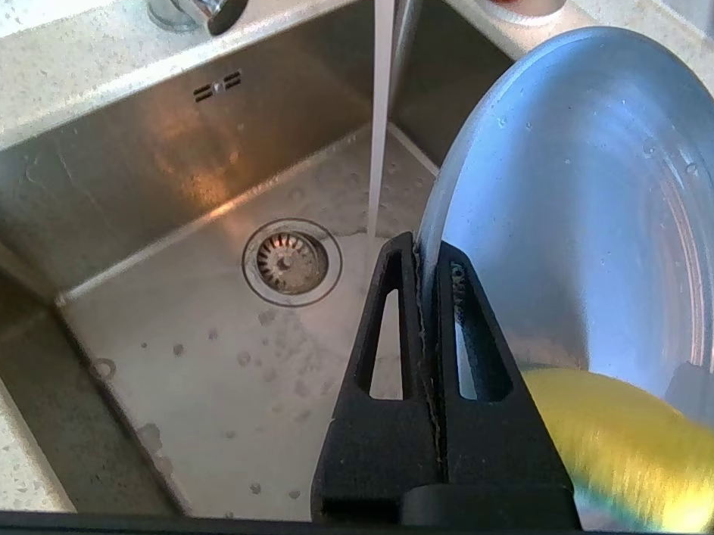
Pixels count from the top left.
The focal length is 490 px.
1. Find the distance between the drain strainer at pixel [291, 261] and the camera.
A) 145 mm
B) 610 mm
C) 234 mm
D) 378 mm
B
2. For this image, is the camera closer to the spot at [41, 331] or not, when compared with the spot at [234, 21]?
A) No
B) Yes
A
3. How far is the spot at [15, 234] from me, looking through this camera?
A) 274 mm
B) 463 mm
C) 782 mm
B
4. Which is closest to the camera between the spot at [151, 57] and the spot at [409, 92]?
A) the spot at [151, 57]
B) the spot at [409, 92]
A
